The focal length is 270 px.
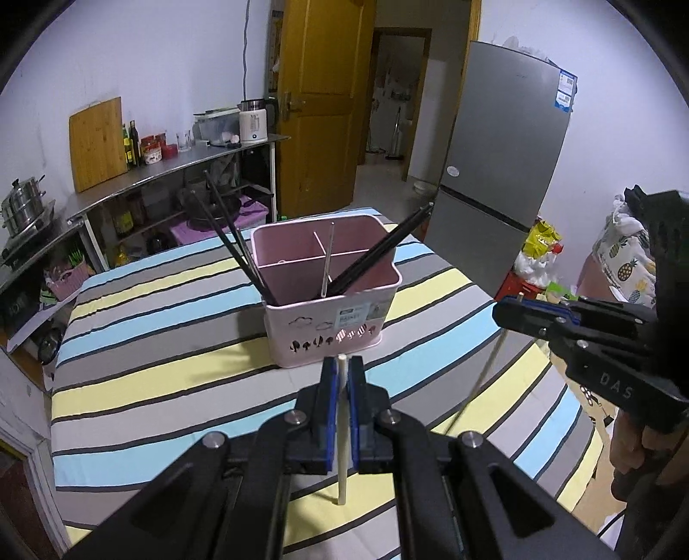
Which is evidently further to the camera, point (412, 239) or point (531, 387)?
point (412, 239)

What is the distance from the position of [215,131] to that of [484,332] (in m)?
1.513

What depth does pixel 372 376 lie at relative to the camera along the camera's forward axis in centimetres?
30.8

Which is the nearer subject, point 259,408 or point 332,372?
point 332,372

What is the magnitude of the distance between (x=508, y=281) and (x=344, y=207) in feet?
4.947

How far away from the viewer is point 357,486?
8.42 inches

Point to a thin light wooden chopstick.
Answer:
(341, 431)

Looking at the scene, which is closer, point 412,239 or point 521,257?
point 412,239

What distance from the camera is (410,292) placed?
422mm

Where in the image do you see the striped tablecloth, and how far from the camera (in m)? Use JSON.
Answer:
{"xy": [172, 302], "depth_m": 0.361}

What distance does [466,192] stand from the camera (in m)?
1.058

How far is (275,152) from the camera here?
136.7cm

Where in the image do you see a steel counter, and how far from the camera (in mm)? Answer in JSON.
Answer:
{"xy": [170, 168], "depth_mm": 866}

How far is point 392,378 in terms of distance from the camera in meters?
0.307

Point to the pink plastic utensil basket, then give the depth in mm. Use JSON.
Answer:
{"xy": [327, 319], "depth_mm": 276}

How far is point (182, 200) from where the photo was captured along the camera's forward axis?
4.086ft

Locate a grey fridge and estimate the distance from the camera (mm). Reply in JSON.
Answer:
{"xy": [500, 142], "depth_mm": 828}

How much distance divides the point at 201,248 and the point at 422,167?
9.732ft

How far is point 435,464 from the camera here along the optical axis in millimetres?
58

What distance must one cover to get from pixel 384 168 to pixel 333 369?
3.672 metres

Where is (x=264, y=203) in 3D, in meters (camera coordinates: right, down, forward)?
(-0.461, -0.558, 1.489)

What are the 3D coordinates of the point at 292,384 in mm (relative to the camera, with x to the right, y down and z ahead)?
(-56, 102, 294)

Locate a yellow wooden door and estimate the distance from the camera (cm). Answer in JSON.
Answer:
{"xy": [319, 108], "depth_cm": 139.5}
